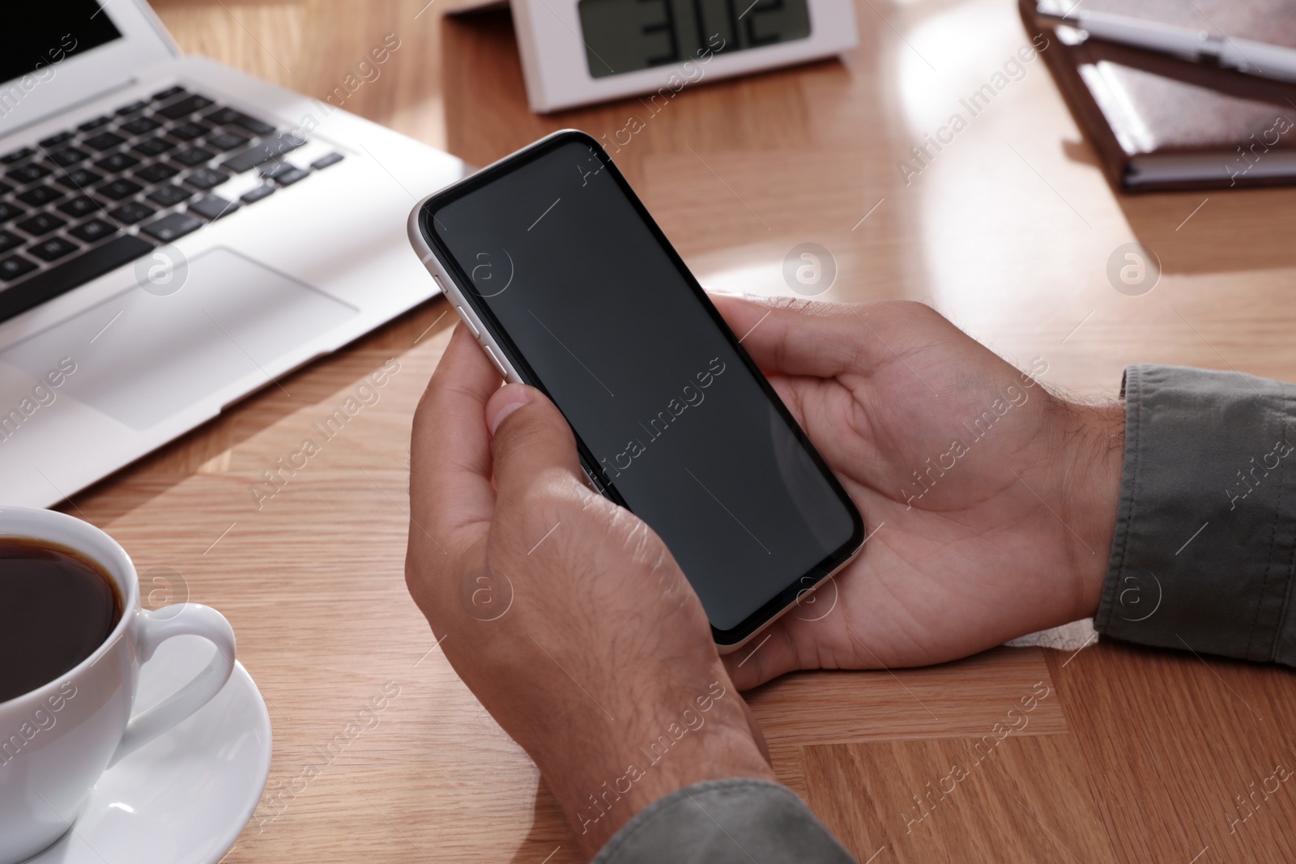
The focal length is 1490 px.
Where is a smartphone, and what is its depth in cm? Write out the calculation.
Pixel: (639, 375)
Opposite edges: (479, 172), (807, 592)
Apparent size = √((807 - 479)² + (592 - 172)²) = 533 px
True size ≈ 14.0 cm
Distance from the camera = focal length × true size / apparent size = 1490 × 14.0 / 533 = 39.1 cm
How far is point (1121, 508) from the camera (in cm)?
39.4
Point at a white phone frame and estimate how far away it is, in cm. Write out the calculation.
Pixel: (515, 378)
Opposite edges: (410, 211), (787, 611)
Apparent size = √((787 - 410)² + (611 - 211)²) = 550 px
True size ≈ 14.1 cm
Distance from the camera = focal length × true size / apparent size = 1490 × 14.1 / 550 = 38.2 cm
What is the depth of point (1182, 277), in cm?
50.0
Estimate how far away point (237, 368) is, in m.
0.449
